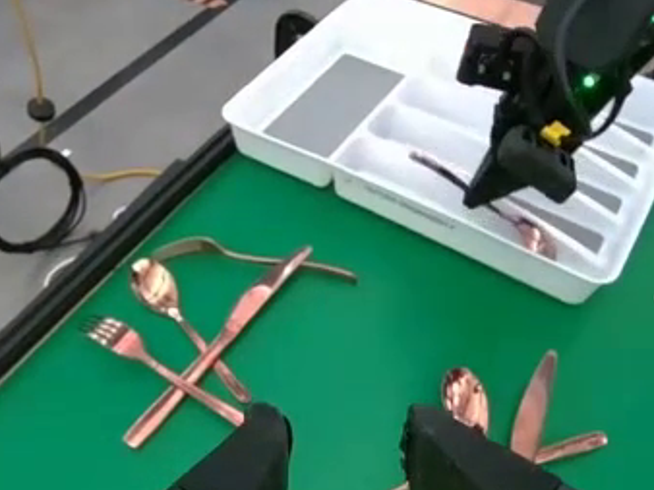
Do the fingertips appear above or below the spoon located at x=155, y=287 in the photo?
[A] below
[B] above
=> [A]
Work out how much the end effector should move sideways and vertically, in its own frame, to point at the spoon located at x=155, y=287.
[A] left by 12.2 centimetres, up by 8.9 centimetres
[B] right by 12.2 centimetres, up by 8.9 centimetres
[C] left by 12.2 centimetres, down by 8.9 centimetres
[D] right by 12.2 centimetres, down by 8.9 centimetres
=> [C]
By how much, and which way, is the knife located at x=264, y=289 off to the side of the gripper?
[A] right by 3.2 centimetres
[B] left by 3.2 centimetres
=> [B]
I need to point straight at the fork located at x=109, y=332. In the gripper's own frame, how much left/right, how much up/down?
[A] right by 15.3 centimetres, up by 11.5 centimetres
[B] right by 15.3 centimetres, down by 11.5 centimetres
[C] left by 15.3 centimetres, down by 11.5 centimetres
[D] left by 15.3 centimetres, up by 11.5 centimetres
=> [C]
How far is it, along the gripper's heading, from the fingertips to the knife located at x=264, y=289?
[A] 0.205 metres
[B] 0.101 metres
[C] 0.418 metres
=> [C]
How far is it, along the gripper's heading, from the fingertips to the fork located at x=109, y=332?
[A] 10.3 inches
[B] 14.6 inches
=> [B]
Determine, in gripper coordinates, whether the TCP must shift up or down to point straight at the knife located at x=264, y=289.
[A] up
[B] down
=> [B]
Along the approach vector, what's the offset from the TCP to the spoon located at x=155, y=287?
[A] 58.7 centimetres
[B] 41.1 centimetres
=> [B]
